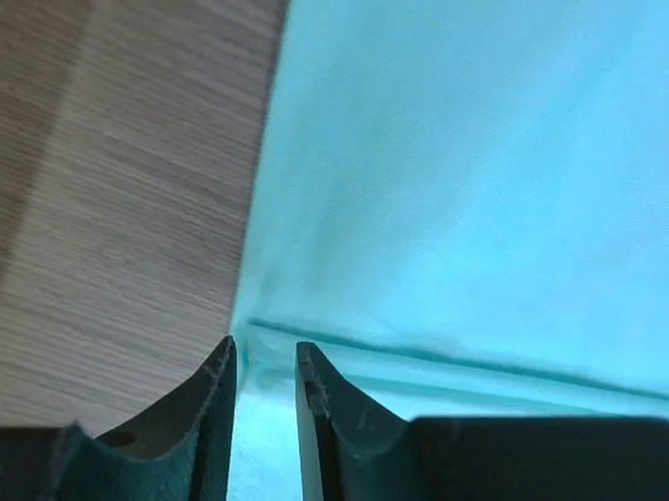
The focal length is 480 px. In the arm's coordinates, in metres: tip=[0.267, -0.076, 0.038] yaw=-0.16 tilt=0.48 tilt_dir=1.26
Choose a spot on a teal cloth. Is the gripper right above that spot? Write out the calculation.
Teal cloth: pixel (458, 222)
Spot straight below the gripper: (262, 311)
Offset right in the picture ≈ 0.070 m
Offset up in the picture ≈ 0.033 m
Picture right, in the arm's axes = (cos(yaw), sin(yaw)) = (cos(-0.16), sin(-0.16)) = (0.987, -0.159)
Picture up, in the arm's axes = (-sin(yaw), cos(yaw)) = (0.159, 0.987)
Move = offset right × picture right + offset up × picture up = 0.070 × (0.987, -0.159) + 0.033 × (0.159, 0.987) = (0.074, 0.021) m
Goal = tip + move = (0.267, -0.076) + (0.074, 0.021) = (0.341, -0.055) m
Distance to move = √(0.074² + 0.021²) = 0.077 m
Lined up (within 0.02 m)? 0.077 ≥ 0.02, so no
